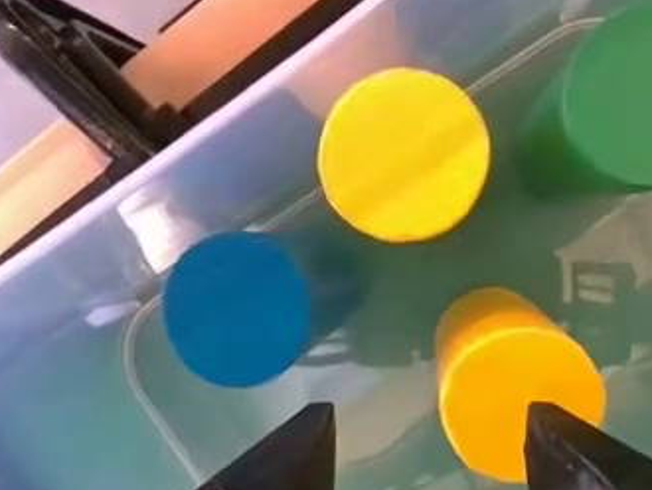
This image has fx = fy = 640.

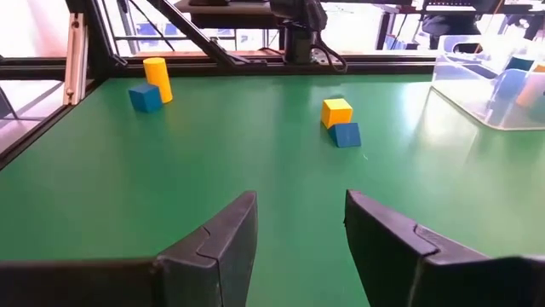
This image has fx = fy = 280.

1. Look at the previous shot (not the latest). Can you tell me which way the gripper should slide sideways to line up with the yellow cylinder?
Right
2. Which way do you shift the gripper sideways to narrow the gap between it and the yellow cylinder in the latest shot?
Left
